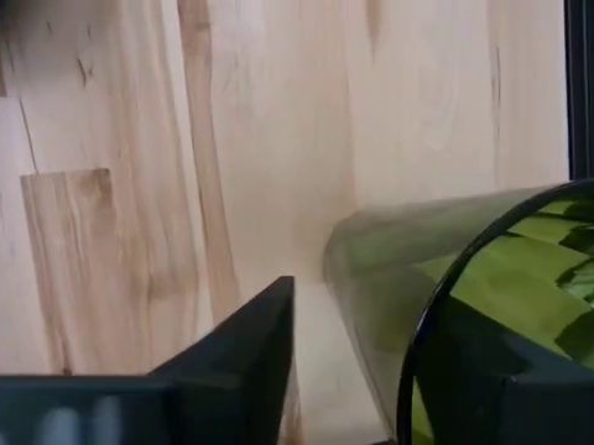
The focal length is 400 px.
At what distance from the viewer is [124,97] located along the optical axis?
0.219 metres

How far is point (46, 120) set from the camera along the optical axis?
0.215 m

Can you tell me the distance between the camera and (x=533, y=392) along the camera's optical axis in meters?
0.051

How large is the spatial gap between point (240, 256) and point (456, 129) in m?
0.152

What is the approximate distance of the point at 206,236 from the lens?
8.97 inches

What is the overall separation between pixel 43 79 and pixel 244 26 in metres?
0.109

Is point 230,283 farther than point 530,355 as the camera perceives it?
Yes

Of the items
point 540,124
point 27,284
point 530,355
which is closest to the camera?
point 530,355

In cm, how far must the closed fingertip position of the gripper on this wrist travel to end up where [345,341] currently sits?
14.2

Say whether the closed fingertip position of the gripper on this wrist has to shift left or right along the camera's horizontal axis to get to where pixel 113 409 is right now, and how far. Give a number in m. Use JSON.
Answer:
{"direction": "left", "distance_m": 0.032}

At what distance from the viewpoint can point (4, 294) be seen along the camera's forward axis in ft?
0.707

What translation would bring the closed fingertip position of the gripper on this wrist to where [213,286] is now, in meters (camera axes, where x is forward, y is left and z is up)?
(0.120, 0.062, -0.016)

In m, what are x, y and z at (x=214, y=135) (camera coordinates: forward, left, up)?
(0.226, 0.046, 0.049)

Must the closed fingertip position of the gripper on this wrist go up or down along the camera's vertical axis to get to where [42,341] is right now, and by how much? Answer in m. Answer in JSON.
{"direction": "down", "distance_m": 0.044}

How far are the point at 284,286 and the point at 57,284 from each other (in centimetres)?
17.4

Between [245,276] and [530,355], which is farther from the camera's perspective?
[245,276]

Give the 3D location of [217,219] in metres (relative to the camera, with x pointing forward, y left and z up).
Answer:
(0.228, 0.045, 0.002)

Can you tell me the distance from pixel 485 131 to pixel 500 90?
0.028 meters

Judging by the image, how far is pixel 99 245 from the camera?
0.724 ft

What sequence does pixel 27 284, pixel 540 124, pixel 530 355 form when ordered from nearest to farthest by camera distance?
pixel 530 355 → pixel 27 284 → pixel 540 124

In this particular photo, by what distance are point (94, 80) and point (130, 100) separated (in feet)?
0.067

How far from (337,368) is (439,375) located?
0.172 metres

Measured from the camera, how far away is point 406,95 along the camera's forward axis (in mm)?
239

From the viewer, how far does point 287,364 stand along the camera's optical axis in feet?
0.310

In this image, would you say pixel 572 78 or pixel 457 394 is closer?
pixel 457 394

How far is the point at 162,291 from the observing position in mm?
226

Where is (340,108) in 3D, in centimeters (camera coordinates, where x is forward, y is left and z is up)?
(23.5, -2.6, 6.7)
